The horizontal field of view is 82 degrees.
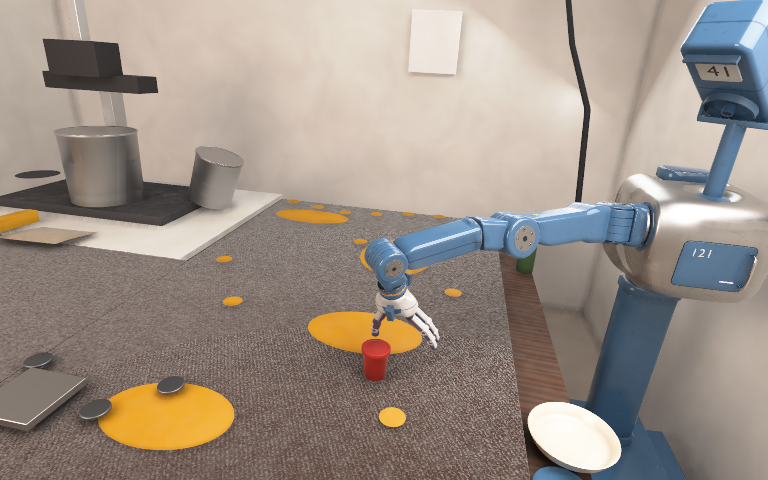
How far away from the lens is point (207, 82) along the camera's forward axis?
2914 millimetres

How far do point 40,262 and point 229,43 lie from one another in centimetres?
186.1

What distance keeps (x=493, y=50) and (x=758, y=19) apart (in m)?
1.847

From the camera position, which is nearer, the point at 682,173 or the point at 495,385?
the point at 495,385

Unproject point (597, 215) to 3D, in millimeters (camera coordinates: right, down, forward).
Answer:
(512, -59, 1055)

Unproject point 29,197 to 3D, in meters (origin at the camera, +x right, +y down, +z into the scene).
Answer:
(-1.663, -0.199, 2.063)

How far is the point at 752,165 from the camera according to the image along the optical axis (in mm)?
1421

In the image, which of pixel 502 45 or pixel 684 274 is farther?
pixel 502 45

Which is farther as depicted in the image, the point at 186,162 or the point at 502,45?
the point at 186,162

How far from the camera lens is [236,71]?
2852 millimetres

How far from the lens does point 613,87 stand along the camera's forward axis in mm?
2480

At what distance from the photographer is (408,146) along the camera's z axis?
9.222 ft

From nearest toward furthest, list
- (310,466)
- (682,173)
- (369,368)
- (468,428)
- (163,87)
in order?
1. (310,466)
2. (468,428)
3. (369,368)
4. (682,173)
5. (163,87)

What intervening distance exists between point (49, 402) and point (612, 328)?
1.512m

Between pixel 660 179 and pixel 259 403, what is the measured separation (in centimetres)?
120.6

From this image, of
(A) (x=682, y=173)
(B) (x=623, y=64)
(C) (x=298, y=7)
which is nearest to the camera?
(A) (x=682, y=173)

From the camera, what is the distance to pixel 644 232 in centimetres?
110.1

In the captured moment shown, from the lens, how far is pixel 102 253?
1603 mm

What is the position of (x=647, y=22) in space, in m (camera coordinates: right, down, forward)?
(1.404, -1.159, 2.344)

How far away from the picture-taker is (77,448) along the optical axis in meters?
0.810

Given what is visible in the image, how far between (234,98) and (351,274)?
1938 millimetres

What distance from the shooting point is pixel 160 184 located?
239.4 cm

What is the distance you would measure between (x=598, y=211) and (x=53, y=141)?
347.0 centimetres
